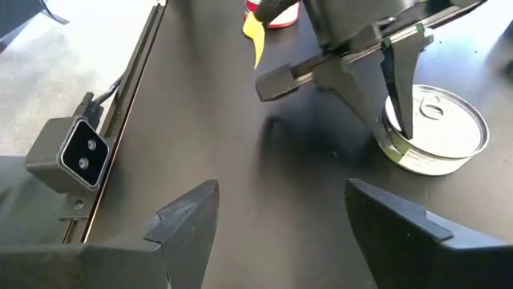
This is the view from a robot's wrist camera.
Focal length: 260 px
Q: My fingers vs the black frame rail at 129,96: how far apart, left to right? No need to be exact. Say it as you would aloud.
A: Six inches to the left
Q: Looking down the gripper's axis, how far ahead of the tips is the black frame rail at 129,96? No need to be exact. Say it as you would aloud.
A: Eight inches
